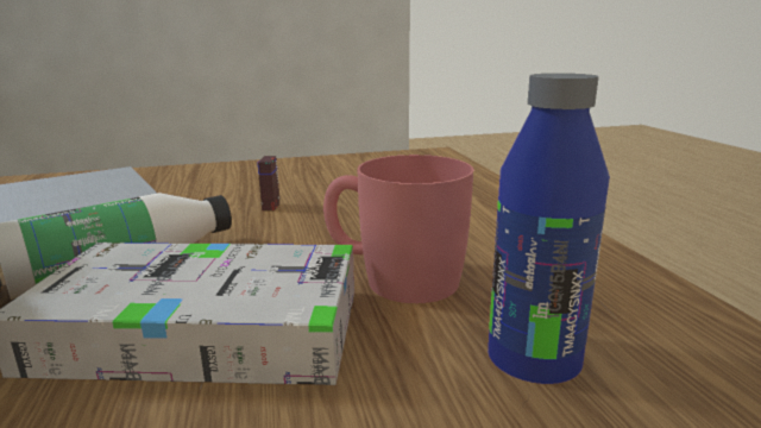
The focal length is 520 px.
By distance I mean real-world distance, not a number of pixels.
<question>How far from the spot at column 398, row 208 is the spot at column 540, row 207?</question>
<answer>Approximately 10.1cm.</answer>
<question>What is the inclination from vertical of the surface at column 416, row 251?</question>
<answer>Approximately 4 deg.</answer>
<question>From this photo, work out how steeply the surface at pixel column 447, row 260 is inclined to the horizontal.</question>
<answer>Approximately 84 deg.</answer>
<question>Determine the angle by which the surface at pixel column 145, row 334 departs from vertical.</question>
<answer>Approximately 0 deg.</answer>
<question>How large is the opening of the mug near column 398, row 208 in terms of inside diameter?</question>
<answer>Approximately 7.4cm.</answer>
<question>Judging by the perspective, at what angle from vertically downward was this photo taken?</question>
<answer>Approximately 70 deg.</answer>
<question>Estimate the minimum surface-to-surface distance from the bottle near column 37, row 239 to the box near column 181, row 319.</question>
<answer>Approximately 0.5cm.</answer>
